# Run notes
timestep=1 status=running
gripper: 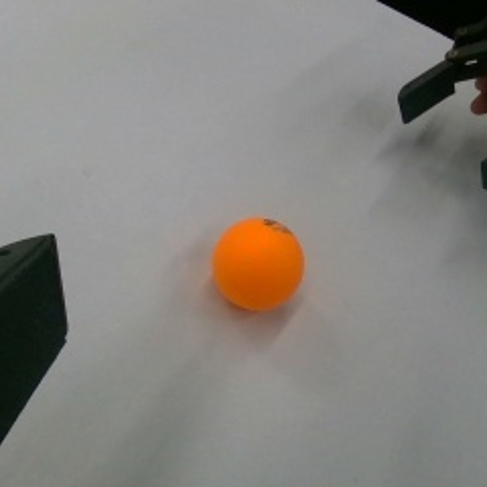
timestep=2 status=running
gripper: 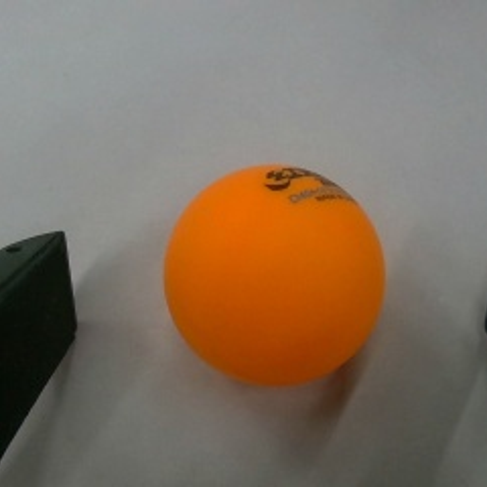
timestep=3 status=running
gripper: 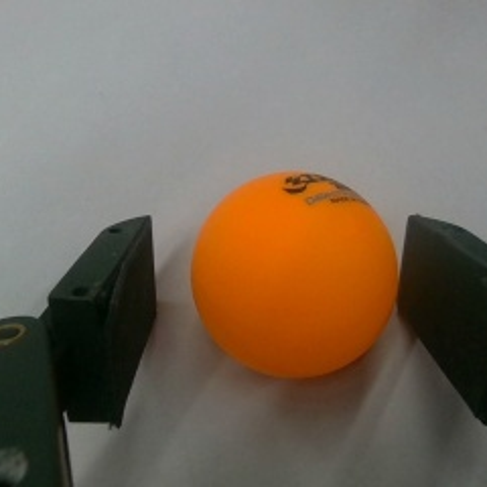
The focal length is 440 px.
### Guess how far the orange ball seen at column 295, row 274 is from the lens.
2.8 in

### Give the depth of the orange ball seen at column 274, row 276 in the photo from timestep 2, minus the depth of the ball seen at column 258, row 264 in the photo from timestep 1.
-4.4 in

